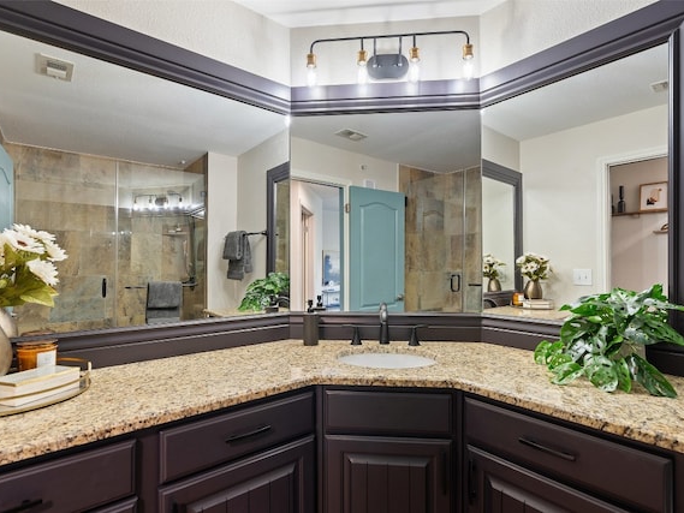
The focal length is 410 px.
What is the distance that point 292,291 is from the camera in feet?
7.22

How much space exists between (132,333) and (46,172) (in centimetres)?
68

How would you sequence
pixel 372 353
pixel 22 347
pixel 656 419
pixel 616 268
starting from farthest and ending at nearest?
pixel 372 353 > pixel 616 268 > pixel 22 347 > pixel 656 419

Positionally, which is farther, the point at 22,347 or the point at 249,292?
the point at 249,292

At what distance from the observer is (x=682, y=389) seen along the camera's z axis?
1.26 m

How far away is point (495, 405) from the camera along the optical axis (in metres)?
1.31

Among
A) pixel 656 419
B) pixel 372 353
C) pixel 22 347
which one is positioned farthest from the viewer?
pixel 372 353

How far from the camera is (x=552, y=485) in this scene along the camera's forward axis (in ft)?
3.77

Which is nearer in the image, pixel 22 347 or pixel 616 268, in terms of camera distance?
pixel 22 347

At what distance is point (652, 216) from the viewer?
5.02 feet

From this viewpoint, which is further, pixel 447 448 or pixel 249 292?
pixel 249 292

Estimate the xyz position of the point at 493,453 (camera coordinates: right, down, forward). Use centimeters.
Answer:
(49, 64, 132)

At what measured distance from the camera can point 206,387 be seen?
4.38 feet

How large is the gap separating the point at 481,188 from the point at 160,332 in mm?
1672

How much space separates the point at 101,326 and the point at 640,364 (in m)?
1.88

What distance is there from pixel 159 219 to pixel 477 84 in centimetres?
168

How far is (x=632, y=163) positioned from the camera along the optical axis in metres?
1.59

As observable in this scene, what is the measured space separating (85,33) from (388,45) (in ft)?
4.60

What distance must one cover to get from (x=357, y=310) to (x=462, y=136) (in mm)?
1074

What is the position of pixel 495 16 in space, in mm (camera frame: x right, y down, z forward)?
(779, -1217, 2063)

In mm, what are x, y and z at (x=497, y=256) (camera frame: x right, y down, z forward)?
(777, 0, 2042)

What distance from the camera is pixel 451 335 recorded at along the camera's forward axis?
210cm

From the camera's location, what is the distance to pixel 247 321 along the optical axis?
6.72ft
